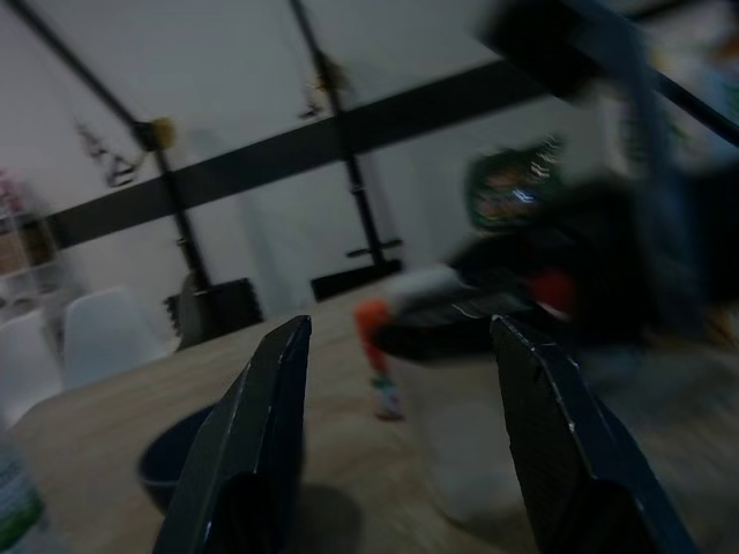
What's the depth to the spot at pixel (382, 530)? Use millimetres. 235 millimetres
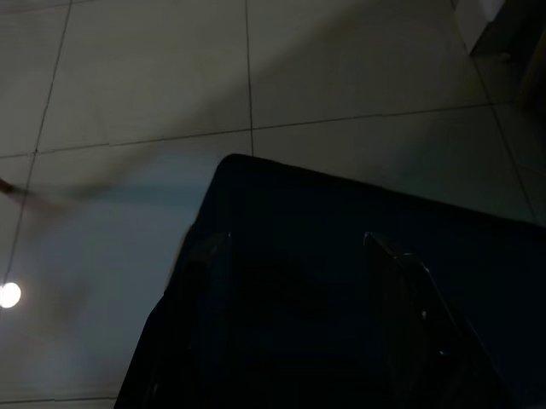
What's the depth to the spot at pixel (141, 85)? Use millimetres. 896 millimetres
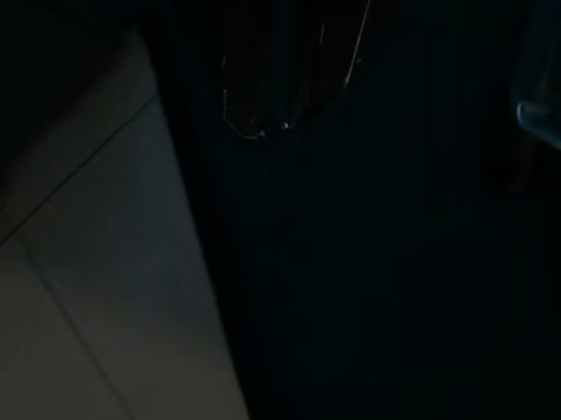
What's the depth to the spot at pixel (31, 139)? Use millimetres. 761 millimetres
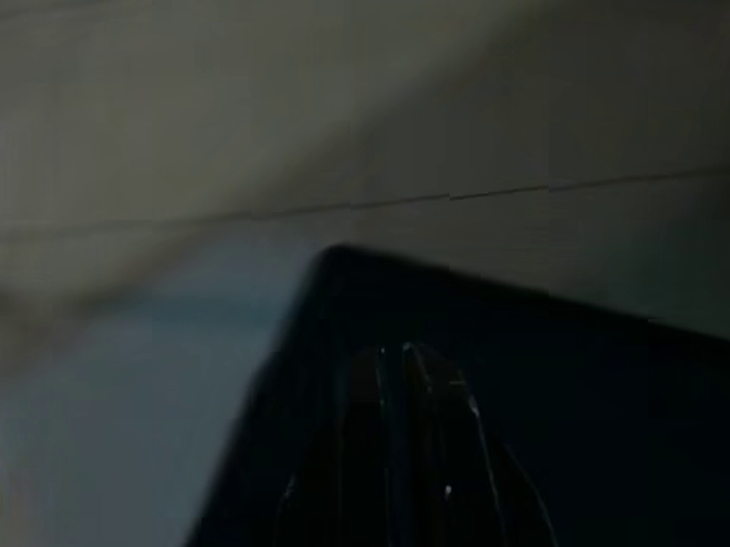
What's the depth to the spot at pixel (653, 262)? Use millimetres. 821 millimetres
